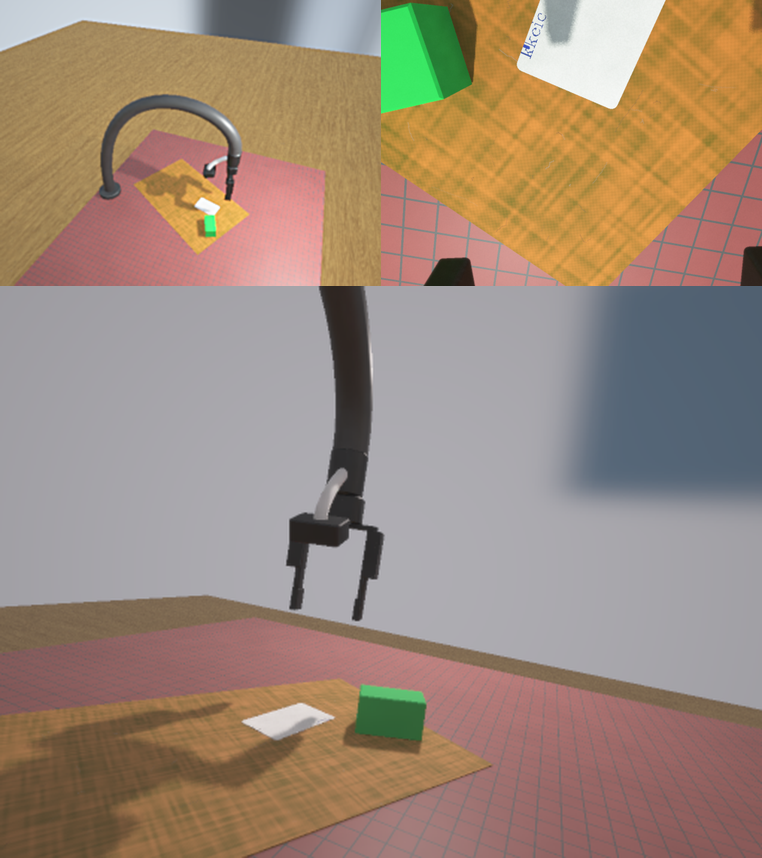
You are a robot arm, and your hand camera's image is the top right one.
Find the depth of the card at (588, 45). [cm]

Its depth is about 18.6 centimeters.

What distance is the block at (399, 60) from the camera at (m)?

Somewhere near 0.152 meters.

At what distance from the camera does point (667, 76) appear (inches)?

Approximately 7.5 inches.

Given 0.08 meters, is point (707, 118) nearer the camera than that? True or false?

false

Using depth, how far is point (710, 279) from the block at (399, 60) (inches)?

Roughly 7.9 inches.

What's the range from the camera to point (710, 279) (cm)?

Around 22.5 centimeters.

